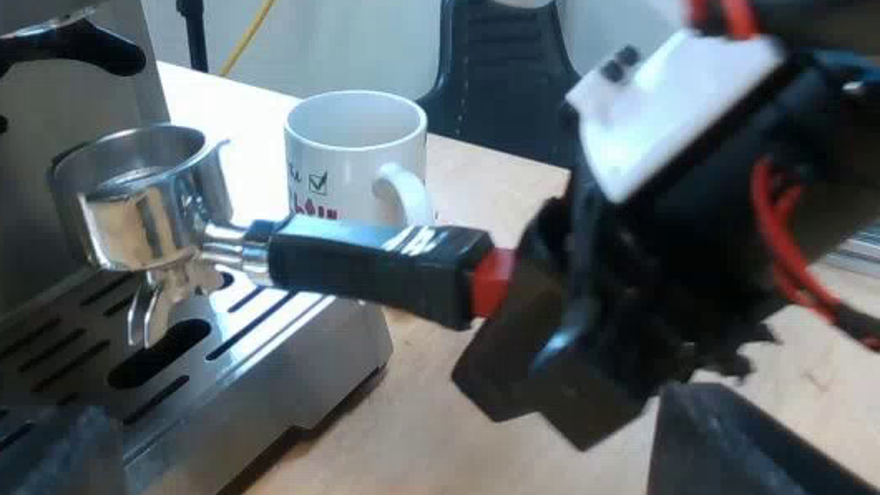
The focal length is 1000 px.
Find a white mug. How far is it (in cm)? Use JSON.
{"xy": [351, 165], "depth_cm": 53.8}
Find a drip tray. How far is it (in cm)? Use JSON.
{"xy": [254, 364], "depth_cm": 43.6}
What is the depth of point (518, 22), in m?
1.227
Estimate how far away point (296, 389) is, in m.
0.451
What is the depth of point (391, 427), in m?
0.486
